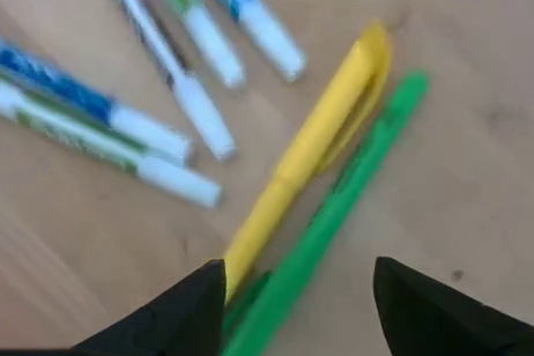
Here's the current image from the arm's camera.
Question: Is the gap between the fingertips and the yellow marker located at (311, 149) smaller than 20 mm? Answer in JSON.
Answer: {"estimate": false}

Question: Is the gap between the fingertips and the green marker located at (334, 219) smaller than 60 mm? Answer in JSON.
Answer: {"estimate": true}

